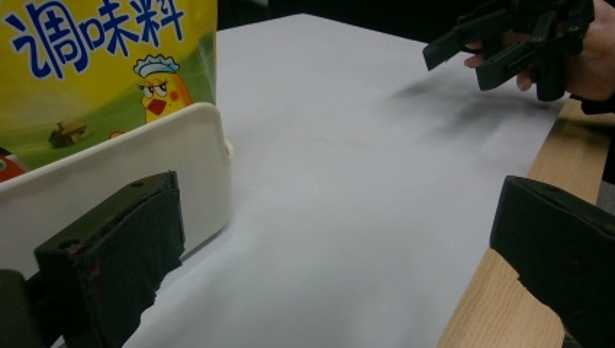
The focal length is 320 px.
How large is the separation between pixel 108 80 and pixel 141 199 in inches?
2.51

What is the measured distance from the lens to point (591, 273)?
0.193 ft

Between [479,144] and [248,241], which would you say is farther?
[479,144]

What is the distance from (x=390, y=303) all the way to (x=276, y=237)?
7.6cm

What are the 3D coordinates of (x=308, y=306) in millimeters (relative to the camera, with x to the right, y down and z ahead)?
(0, 67, 160)

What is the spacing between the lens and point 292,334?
0.149 meters

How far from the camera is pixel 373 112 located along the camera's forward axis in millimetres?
328

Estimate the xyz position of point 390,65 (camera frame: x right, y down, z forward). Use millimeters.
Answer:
(116, -151, 437)

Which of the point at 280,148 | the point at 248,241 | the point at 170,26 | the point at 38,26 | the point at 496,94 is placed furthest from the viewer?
the point at 496,94

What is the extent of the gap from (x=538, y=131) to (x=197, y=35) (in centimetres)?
33.2

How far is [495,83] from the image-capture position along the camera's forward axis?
25.3 centimetres

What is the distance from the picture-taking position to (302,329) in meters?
0.151

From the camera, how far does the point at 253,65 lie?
1.368 ft

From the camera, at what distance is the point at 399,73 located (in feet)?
1.373

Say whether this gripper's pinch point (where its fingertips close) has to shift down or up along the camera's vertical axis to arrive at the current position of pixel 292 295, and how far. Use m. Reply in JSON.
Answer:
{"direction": "down", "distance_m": 0.056}

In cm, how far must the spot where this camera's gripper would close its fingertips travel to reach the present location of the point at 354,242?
9.0

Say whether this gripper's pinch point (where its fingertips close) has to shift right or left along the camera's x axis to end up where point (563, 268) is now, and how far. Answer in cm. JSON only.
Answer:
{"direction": "right", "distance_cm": 4.2}

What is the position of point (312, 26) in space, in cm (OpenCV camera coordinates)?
(0.9, -27.5, 58.4)

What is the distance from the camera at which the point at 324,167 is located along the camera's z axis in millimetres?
252

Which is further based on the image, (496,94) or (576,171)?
(496,94)

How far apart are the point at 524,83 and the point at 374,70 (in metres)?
0.173

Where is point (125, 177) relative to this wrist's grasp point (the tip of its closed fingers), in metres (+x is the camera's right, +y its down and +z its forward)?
(-0.079, -0.006, 0.005)

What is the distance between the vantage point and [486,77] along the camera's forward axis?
252 millimetres

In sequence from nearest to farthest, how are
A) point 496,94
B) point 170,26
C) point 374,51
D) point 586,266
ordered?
point 586,266, point 170,26, point 496,94, point 374,51

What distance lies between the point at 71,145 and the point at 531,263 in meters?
0.138
